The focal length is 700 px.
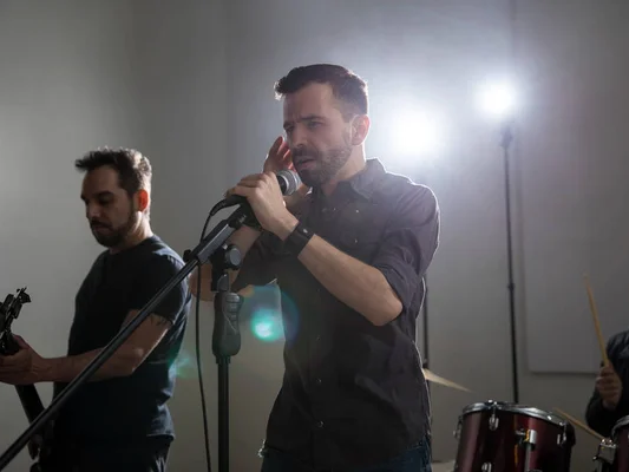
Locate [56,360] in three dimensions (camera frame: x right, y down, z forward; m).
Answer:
(-0.78, 0.38, 2.15)

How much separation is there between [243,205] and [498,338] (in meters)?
2.67

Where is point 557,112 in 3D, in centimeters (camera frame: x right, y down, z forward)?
(128, -65, 367)

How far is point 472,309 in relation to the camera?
3.70m

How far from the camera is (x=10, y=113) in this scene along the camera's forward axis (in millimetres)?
2724

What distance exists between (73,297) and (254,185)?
2011mm

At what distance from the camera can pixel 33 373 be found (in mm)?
2147

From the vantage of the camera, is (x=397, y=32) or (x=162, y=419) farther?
(x=397, y=32)

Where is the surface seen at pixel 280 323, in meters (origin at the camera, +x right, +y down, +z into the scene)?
(-0.19, 0.48, 3.83)

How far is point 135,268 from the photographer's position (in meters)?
2.29

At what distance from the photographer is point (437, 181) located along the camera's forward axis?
3787 millimetres

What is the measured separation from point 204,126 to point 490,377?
199cm

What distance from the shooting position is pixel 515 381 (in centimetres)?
351

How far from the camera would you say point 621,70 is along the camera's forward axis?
3592 millimetres

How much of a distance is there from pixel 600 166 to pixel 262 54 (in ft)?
6.24

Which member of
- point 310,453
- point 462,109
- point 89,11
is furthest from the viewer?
point 462,109

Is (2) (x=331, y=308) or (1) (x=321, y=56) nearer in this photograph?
(2) (x=331, y=308)

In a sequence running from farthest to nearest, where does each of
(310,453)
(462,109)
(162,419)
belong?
(462,109)
(162,419)
(310,453)

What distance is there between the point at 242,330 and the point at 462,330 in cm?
115

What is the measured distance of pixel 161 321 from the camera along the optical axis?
2.15 meters

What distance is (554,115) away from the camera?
368 centimetres

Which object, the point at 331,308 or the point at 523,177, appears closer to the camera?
the point at 331,308

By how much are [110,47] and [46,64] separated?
0.45 meters
